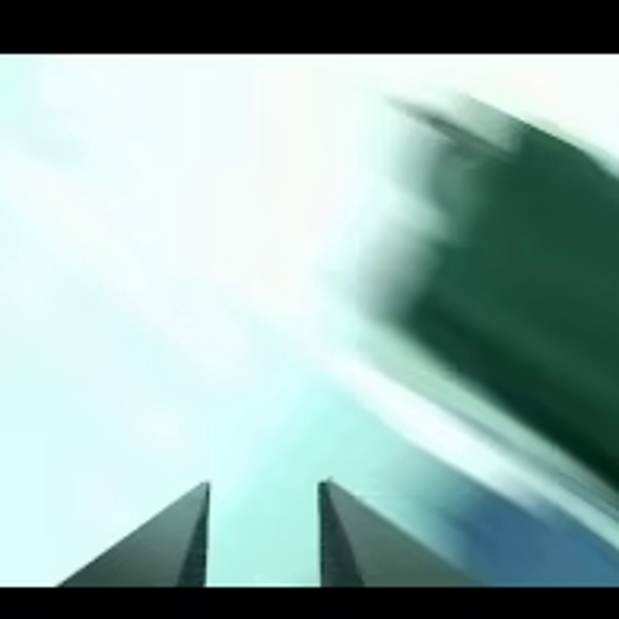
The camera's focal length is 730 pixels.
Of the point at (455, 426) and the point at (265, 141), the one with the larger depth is the point at (265, 141).
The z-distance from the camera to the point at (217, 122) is 65.2 cm.
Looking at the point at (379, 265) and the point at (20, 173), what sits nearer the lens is the point at (379, 265).
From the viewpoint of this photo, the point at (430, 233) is 57.2 cm away.
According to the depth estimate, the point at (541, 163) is 56.6 cm from the camera.
